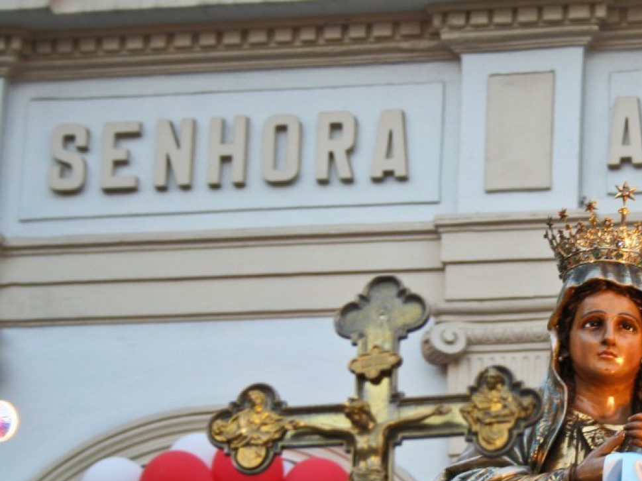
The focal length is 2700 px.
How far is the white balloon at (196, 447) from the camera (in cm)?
1049.2
